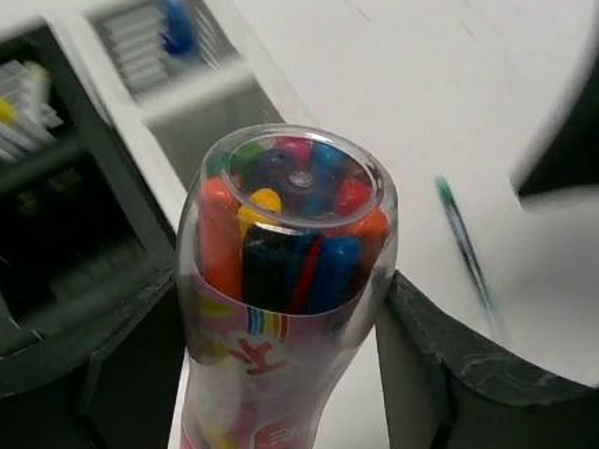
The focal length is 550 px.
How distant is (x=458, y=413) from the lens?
0.215 feet

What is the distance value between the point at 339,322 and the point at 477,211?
368 millimetres

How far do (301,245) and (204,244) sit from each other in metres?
0.02

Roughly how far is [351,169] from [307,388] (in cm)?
5.7

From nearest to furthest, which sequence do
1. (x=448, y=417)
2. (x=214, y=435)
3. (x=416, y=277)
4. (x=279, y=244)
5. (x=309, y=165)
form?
1. (x=448, y=417)
2. (x=279, y=244)
3. (x=309, y=165)
4. (x=214, y=435)
5. (x=416, y=277)

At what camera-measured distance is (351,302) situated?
120mm

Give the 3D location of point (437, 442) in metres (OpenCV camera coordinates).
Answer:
(0.019, 0.030, 0.075)

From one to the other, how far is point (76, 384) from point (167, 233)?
234mm

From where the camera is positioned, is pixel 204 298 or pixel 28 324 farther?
pixel 28 324

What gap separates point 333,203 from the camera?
0.12 meters

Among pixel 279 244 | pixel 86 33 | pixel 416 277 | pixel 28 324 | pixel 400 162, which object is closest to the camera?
pixel 279 244

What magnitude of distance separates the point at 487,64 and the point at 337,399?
340 mm

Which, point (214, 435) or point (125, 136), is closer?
point (214, 435)

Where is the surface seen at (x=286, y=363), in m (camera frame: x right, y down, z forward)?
(-0.003, 0.033, 0.128)

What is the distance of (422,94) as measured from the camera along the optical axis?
499mm

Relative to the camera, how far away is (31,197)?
1.059 ft

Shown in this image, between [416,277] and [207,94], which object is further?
[416,277]

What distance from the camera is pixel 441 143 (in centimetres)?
48.1

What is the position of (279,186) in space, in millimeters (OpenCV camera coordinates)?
(-4, -8, 120)

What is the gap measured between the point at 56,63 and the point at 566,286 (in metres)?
0.41

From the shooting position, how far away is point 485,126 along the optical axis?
0.49m

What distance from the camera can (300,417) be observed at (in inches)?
5.96

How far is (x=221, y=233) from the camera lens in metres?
0.11
